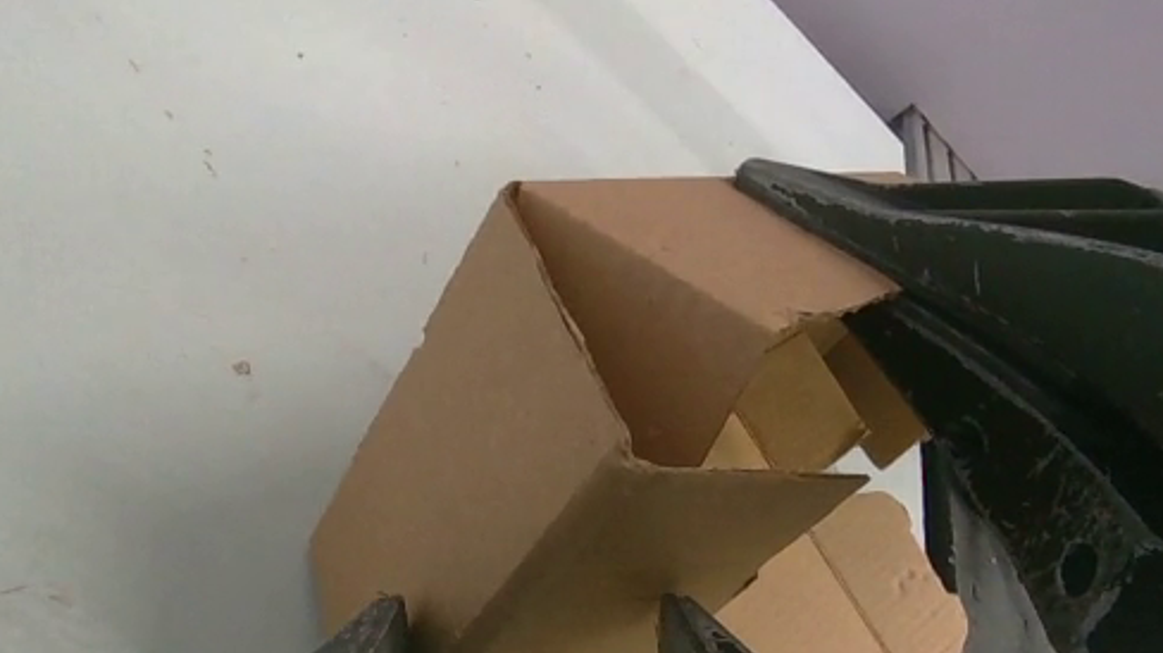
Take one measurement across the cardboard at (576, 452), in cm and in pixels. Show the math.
Real size ≈ 7.0 cm
Edges: (441, 302), (716, 607)
Apparent size = √((716 - 441)² + (607 - 302)²) = 411 px
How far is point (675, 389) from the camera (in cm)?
13.0
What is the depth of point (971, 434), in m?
0.16
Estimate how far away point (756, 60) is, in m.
0.53
